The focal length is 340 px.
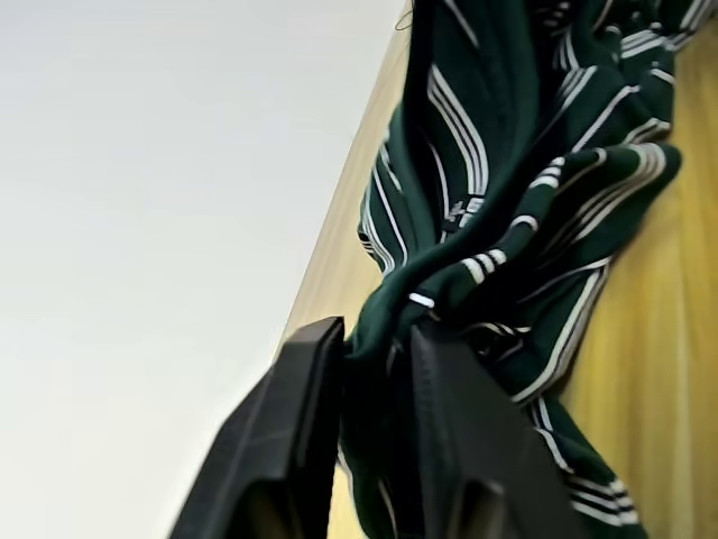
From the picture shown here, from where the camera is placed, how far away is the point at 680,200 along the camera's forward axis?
120 mm

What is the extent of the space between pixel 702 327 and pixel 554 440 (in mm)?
56

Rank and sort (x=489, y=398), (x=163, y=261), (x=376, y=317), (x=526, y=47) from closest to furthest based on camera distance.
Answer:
(x=489, y=398), (x=376, y=317), (x=526, y=47), (x=163, y=261)

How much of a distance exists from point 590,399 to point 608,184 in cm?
7.6

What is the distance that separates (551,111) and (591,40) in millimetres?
46

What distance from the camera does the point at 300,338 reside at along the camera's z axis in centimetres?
7.8

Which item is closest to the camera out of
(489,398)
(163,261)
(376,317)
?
(489,398)

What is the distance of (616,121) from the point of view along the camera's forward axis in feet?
0.432

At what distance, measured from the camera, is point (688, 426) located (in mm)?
94

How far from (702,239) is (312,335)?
12.9 centimetres

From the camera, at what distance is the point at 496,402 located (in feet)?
0.198

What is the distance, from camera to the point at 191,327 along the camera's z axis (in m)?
0.633

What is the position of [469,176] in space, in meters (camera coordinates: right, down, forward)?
(0.039, -0.043, 0.127)

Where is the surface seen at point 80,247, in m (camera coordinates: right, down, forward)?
(-0.473, -0.074, 0.565)

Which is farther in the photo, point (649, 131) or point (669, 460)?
point (649, 131)

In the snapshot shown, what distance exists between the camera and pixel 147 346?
608 mm

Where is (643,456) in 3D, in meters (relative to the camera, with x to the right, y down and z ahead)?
(0.082, 0.048, 0.099)

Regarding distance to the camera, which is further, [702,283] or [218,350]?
[218,350]

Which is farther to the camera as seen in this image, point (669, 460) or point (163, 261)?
point (163, 261)

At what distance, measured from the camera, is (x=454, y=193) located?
0.128 m

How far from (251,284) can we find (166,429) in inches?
12.12

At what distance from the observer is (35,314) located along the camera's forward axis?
0.547 metres

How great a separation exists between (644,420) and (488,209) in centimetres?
8.0
